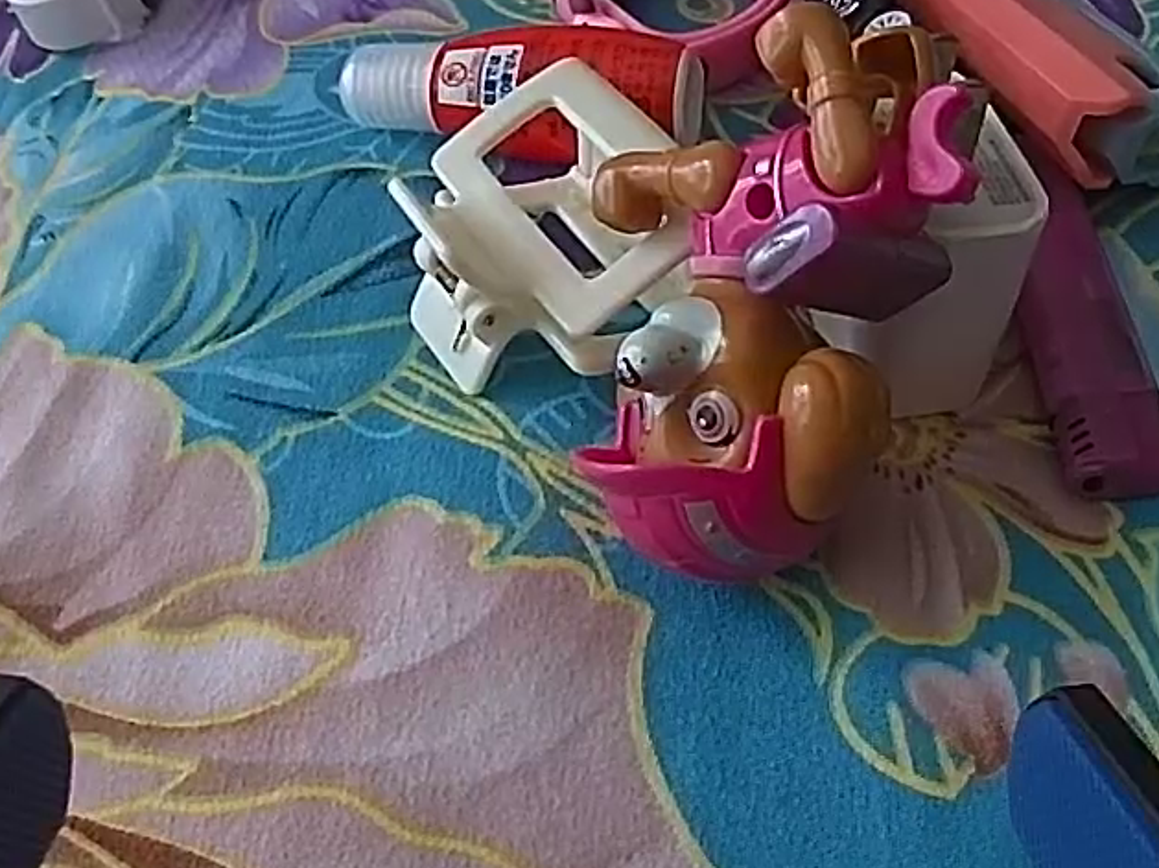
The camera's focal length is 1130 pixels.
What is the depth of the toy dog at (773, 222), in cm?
15.3
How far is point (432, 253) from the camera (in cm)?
19.2
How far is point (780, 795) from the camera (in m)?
0.142
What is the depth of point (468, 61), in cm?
22.1
